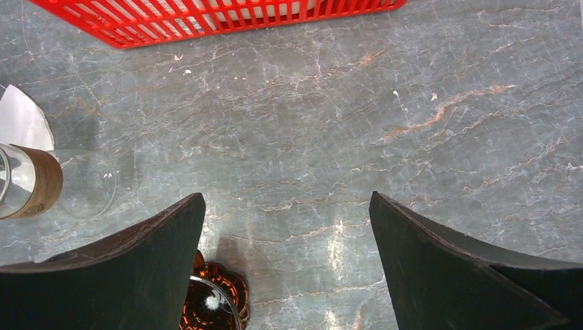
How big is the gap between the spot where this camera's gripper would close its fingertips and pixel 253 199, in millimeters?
219

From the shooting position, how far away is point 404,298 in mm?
105

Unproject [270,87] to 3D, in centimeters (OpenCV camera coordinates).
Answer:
(-2.5, -9.9, 37.7)

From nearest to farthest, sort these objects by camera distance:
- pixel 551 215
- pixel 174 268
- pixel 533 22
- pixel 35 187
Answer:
pixel 174 268 < pixel 35 187 < pixel 551 215 < pixel 533 22

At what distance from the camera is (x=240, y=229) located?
35.9cm

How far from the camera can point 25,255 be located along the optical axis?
367 millimetres

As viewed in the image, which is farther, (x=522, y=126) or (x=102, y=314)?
(x=522, y=126)

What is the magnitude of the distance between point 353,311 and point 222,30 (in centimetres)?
37.5

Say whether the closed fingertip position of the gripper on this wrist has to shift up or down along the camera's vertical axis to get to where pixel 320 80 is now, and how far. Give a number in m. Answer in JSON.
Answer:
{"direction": "up", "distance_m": 0.126}

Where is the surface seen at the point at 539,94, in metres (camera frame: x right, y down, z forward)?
(0.307, -0.088, 0.361)

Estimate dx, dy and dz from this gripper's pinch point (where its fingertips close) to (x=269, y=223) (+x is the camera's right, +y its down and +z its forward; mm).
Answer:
(-24, 52, 209)

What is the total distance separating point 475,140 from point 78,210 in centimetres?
50.1

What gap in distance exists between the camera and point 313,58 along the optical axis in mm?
379

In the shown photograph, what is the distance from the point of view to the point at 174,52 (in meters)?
0.388

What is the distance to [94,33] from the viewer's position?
335mm

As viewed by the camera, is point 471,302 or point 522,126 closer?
point 471,302

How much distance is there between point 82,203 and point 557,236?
1.890 feet

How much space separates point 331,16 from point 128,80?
0.276 meters

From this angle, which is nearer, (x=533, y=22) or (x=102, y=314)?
(x=102, y=314)

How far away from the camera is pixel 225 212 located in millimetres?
362

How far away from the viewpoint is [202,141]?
0.373 m

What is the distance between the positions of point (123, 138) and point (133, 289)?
1.146ft

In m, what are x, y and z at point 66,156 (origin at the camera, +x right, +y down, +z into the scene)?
(-0.289, -0.012, 0.379)

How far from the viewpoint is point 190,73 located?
384mm

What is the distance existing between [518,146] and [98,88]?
53.6cm

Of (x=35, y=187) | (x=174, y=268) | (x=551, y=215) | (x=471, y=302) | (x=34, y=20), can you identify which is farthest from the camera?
(x=34, y=20)

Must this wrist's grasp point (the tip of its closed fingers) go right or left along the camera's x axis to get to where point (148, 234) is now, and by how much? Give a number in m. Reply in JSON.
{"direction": "left", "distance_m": 0.042}
